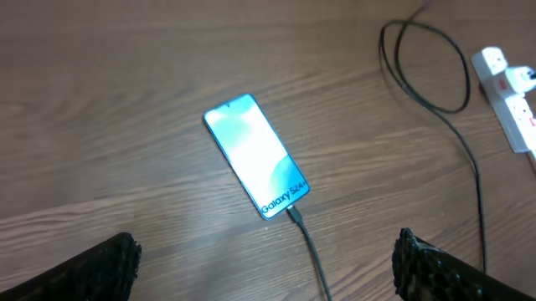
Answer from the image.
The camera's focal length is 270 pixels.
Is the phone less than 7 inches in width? yes
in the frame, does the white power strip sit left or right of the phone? right
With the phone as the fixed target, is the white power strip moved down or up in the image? down
